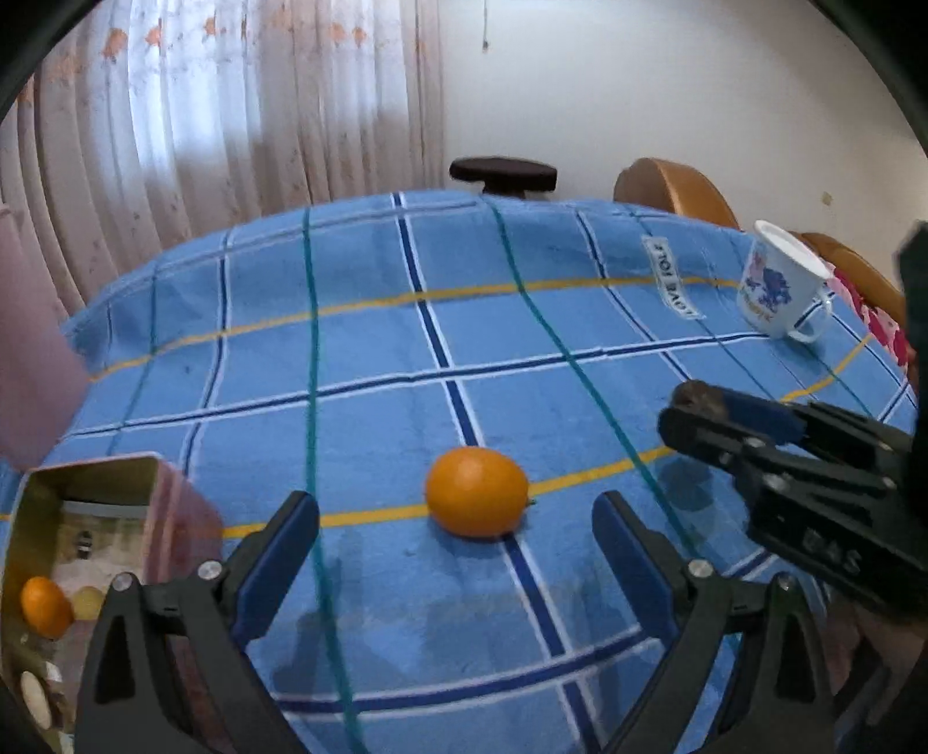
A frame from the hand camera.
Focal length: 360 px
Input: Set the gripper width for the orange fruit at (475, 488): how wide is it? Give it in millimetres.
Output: 39 mm, roughly.
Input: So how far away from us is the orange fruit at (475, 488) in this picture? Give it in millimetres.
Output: Close to 124 mm.
